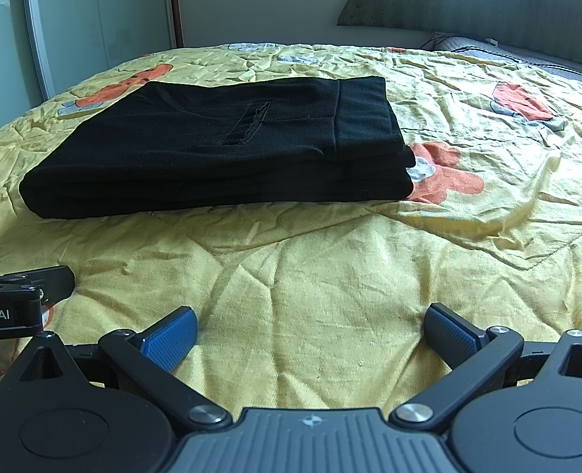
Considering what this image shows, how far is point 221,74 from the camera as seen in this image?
19.32 inches

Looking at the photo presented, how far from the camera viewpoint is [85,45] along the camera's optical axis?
0.898 meters

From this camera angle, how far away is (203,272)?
0.174m

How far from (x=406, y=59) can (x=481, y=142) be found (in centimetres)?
33.1

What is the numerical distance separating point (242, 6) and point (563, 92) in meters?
1.296

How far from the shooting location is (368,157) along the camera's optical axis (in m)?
0.207

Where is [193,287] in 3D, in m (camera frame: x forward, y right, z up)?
(0.166, -0.048, -0.025)

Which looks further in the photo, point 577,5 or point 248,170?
point 577,5

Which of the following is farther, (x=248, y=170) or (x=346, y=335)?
(x=248, y=170)

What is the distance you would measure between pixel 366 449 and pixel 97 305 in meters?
0.158

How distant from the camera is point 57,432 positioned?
0.044 m

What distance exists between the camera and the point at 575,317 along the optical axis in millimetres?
131

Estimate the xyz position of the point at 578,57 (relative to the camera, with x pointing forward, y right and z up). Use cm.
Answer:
(96.7, 119.6, 75.0)

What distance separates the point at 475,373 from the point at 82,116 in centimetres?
49.7

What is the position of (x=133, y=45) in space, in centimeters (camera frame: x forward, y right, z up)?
(114.1, -63.0, 73.8)

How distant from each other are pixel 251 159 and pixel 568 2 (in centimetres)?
157.2

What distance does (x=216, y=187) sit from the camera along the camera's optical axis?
0.682 feet

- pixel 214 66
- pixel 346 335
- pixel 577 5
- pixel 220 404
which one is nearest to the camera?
pixel 220 404

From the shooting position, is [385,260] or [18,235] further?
[18,235]

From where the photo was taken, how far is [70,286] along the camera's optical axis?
0.165m

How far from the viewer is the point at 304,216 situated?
0.675ft

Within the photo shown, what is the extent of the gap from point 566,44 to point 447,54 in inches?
38.03

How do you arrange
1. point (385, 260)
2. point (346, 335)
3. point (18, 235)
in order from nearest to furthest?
point (346, 335)
point (385, 260)
point (18, 235)
